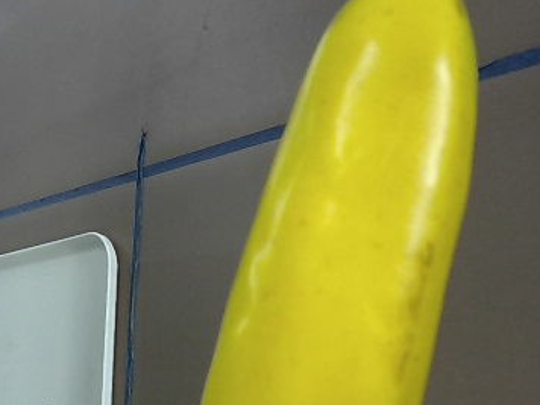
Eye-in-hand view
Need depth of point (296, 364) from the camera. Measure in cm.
11.4 cm or so.
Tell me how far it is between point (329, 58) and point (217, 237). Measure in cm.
They're about 39.5 cm apart.
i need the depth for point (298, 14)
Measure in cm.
Depth: 51.6 cm.
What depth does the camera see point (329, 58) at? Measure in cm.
Looks like 13.9 cm.
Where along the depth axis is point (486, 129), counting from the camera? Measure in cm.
40.1 cm.
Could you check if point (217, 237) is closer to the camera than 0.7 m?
Yes.
